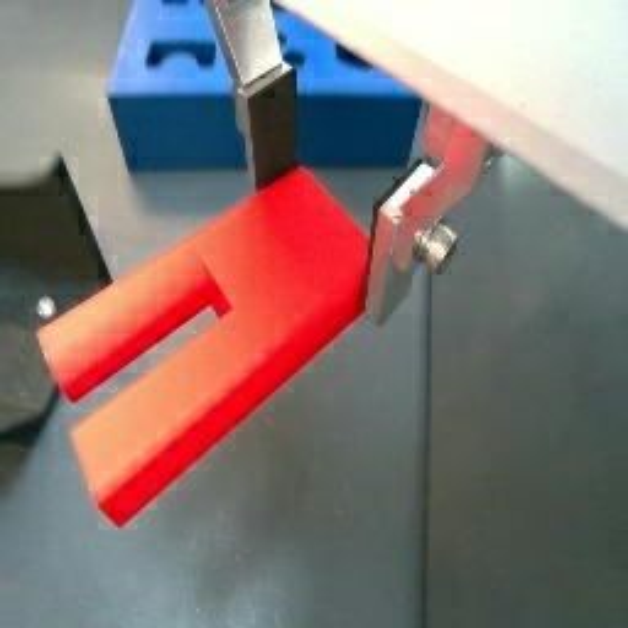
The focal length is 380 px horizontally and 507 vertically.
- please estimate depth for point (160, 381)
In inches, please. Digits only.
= 4.6
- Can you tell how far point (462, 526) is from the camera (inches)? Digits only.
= 6.8
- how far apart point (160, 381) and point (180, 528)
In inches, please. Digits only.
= 3.8
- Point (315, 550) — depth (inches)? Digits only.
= 7.3
